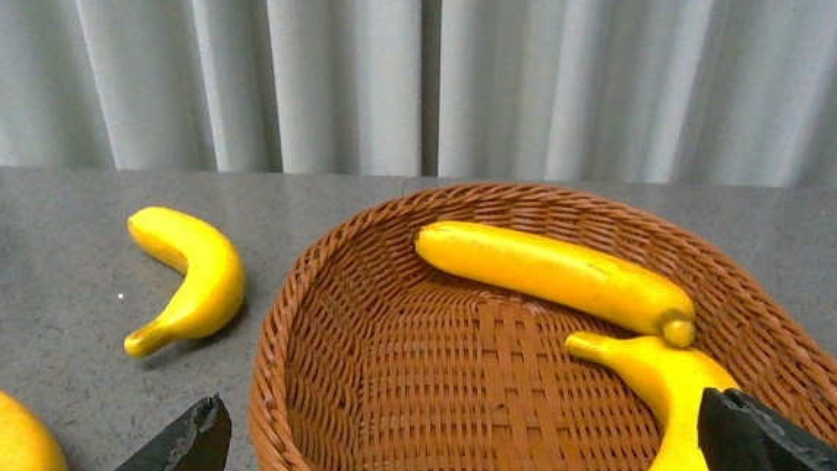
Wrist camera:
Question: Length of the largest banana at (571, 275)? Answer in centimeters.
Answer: approximately 17.9 centimeters

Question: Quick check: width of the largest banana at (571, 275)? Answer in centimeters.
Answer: approximately 3.8 centimeters

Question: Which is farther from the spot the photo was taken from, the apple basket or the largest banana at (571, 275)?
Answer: the largest banana

